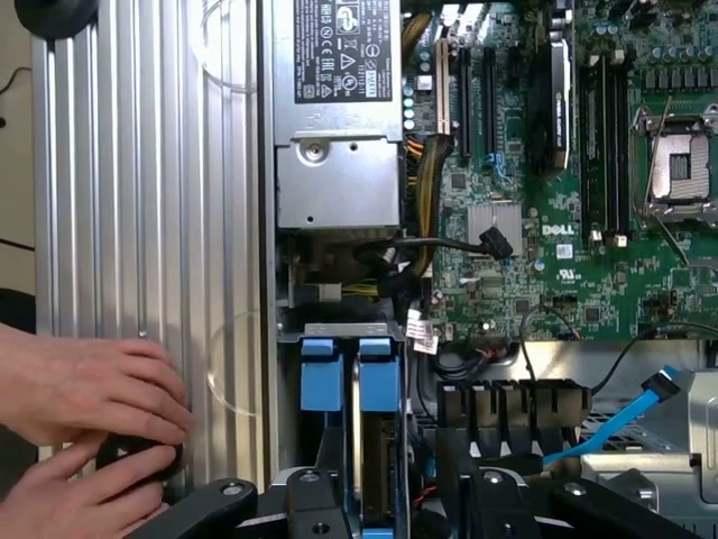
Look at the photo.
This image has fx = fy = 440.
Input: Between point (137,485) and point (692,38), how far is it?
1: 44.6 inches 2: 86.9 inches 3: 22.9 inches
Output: 3
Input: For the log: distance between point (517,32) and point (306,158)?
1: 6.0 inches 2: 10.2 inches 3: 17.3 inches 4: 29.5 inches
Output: 2
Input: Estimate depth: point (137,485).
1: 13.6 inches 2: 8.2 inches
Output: 1
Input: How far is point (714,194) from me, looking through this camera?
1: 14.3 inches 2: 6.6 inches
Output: 1
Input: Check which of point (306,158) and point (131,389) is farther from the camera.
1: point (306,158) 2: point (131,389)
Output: 2
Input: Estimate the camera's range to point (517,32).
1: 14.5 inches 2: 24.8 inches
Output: 1
